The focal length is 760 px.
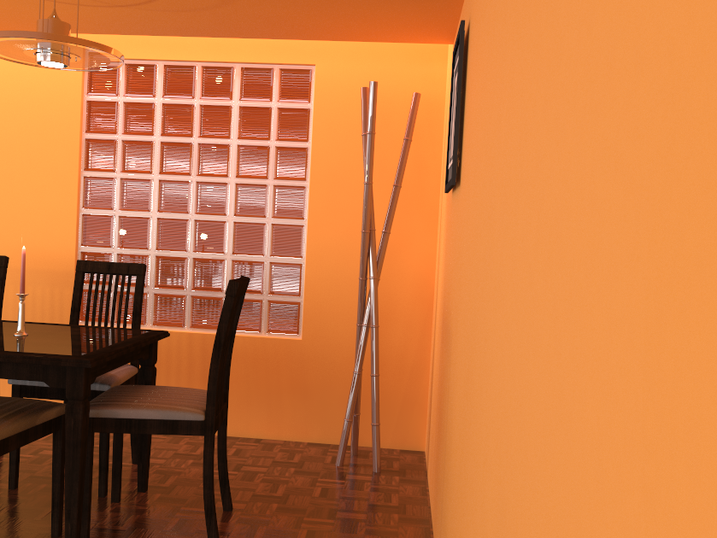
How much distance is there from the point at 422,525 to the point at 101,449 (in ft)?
3.70

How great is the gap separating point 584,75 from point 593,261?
0.17 m

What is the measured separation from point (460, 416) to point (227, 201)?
80.2 inches

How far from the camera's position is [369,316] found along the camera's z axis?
315 cm

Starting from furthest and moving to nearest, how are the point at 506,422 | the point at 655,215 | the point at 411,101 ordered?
the point at 411,101
the point at 506,422
the point at 655,215

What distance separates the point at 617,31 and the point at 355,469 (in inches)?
108

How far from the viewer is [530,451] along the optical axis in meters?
0.82

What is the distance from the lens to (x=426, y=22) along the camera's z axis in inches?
105

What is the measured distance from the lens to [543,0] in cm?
90

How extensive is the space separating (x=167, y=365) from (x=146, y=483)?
88 cm

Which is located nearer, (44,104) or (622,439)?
(622,439)

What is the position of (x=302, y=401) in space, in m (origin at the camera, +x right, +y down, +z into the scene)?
(-0.25, 0.61, 3.46)

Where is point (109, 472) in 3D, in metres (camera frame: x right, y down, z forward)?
(-0.95, 0.78, 2.87)

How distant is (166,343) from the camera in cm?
349

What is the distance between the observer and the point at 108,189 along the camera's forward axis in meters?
3.49

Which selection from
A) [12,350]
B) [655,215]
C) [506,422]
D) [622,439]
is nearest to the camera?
[655,215]

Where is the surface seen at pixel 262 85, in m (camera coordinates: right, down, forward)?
(-0.44, -0.83, 3.44)

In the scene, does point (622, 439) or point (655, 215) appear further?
point (622, 439)

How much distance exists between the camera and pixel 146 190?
348 centimetres

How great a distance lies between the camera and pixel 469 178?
182 cm

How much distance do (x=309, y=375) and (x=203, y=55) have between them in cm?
154

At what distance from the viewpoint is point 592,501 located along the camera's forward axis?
1.83 ft

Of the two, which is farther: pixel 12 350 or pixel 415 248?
pixel 415 248
